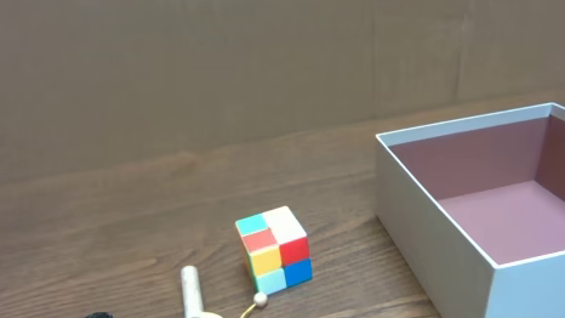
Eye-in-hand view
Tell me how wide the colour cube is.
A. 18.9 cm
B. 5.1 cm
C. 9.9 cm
B
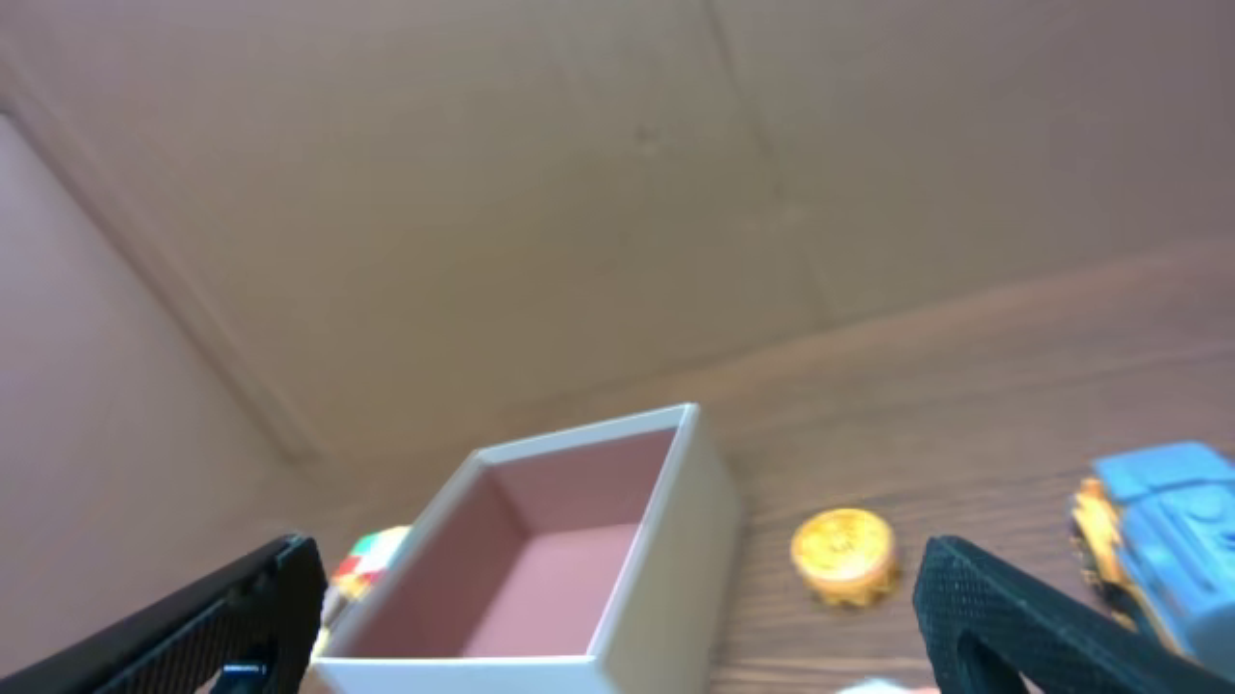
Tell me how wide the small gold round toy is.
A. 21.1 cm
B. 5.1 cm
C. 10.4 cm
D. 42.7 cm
B
